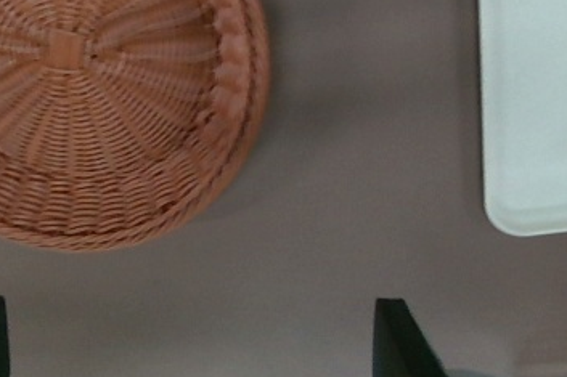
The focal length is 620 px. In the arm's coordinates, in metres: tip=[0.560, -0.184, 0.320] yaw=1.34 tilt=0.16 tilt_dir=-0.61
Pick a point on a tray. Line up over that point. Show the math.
Tray: pixel (559, 34)
Going straight down, the gripper lands at: (243, 66)
Gap right in the picture ≈ 0.227 m
Gap up in the picture ≈ 0.010 m
Picture right, in the arm's axes = (cos(yaw), sin(yaw)) = (cos(1.34), sin(1.34)) = (0.229, 0.973)
Picture up, in the arm's axes = (-sin(yaw), cos(yaw)) = (-0.973, 0.229)
Move = gap right × picture right + gap up × picture up = 0.227 × (0.229, 0.973) + 0.010 × (-0.973, 0.229) = (0.042, 0.223) m
New position = tip + move = (0.560, -0.184) + (0.042, 0.223) = (0.602, 0.039) m
Distance to move = √(0.042² + 0.223²) = 0.227 m
Lined up already (within 0.02 m)? 0.227 ≥ 0.02, so no
